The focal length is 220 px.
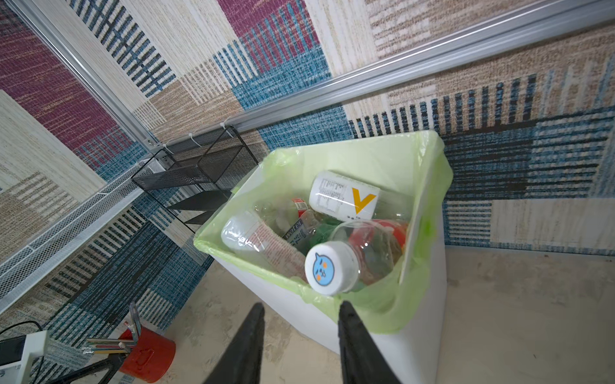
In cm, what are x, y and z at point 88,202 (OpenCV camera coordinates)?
(-56.5, 2.4, 55.0)

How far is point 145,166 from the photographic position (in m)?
0.602

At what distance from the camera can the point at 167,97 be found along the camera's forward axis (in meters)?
0.531

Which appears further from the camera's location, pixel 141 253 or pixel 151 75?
pixel 141 253

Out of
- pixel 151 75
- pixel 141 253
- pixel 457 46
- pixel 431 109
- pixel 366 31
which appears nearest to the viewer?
pixel 457 46

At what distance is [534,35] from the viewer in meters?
0.229

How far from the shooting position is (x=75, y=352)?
1.785 feet

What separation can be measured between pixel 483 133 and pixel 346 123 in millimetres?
212

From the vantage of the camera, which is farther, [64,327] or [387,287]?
[64,327]

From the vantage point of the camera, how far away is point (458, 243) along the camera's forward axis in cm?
48.9

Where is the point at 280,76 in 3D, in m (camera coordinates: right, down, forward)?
(-0.048, -0.193, 0.390)

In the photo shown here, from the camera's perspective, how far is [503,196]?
0.390 meters

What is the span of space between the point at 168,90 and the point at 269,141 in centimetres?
26.4

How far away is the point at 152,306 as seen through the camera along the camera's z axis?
688mm

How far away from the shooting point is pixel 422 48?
0.278m

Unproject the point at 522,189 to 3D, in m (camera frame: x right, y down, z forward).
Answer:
(0.353, -0.004, 0.370)

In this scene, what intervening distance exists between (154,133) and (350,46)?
0.630m

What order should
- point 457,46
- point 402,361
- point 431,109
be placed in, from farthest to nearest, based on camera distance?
point 431,109
point 457,46
point 402,361

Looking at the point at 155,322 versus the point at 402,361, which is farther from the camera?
the point at 155,322

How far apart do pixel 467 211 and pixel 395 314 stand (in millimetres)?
384

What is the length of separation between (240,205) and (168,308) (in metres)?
0.610

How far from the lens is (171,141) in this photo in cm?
59.4

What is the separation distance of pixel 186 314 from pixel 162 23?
71.1 centimetres
